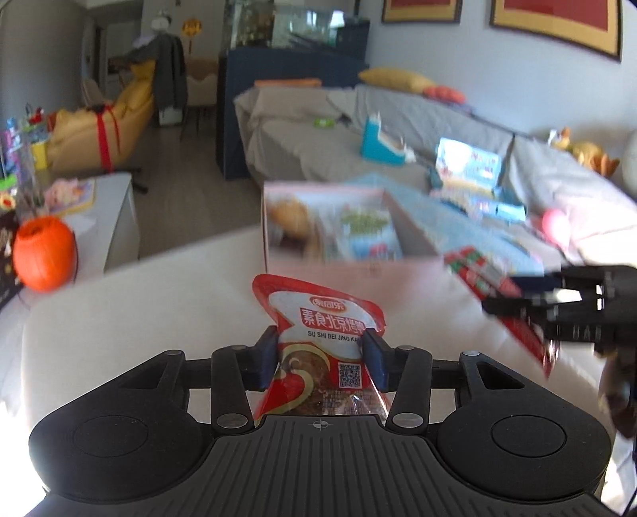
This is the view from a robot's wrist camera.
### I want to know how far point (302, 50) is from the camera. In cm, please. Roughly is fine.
151 cm

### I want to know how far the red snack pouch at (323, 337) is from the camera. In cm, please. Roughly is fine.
13 cm

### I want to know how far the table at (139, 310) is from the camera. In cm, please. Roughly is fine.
28 cm

